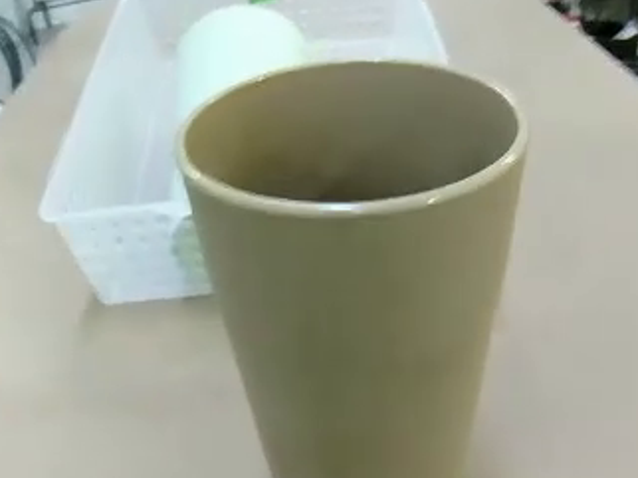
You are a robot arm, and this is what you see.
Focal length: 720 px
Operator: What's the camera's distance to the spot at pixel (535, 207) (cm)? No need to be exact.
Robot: 43
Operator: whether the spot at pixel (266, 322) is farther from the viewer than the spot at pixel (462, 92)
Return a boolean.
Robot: False
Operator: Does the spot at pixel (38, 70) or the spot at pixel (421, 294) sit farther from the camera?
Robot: spot at pixel (38, 70)
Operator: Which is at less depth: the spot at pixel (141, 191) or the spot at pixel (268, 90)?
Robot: spot at pixel (268, 90)
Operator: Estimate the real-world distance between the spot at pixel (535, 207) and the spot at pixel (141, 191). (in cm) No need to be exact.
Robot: 26
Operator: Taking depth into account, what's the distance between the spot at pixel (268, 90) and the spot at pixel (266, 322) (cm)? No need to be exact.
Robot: 7
